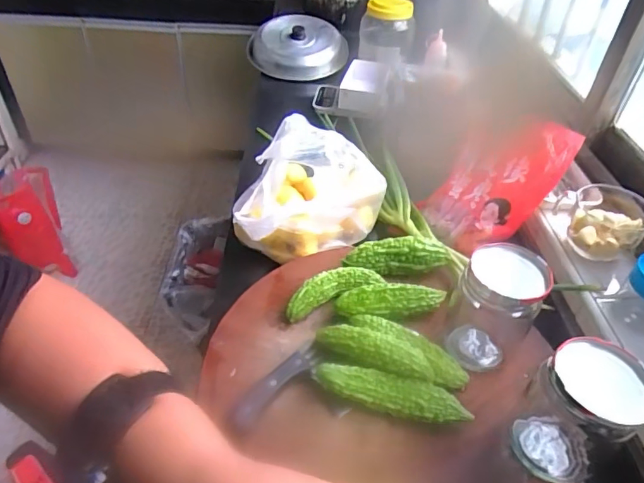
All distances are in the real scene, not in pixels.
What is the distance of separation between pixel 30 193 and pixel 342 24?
49.87 inches

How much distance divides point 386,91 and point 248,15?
129.2 cm

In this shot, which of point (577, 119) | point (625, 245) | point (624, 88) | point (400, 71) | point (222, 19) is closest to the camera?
point (625, 245)

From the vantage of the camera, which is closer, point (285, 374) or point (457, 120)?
point (285, 374)

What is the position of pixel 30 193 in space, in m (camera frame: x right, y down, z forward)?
(-1.058, -0.173, 1.712)

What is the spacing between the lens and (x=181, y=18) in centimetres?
229.9

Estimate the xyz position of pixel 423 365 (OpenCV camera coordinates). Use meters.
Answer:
(0.113, 0.138, 0.527)

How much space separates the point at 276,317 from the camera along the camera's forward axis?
64.6 centimetres

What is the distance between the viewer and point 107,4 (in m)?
2.368

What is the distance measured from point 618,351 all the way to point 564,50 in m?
1.159

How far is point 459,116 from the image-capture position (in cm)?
117.0

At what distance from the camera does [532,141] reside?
2.476 ft

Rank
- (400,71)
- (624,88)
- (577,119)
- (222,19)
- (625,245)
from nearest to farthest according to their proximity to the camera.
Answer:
(625,245) < (624,88) < (577,119) < (400,71) < (222,19)

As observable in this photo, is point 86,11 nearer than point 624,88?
No

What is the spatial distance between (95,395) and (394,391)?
0.329 meters

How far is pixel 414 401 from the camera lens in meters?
0.517

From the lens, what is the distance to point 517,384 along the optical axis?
22.26 inches

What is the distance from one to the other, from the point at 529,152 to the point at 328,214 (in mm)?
334

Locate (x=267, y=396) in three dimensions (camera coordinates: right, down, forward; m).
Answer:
(-0.063, 0.177, 0.540)

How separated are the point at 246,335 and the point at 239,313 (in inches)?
1.80

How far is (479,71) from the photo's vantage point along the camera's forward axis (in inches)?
44.49

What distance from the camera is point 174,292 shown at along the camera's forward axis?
917 millimetres

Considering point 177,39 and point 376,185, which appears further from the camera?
point 177,39
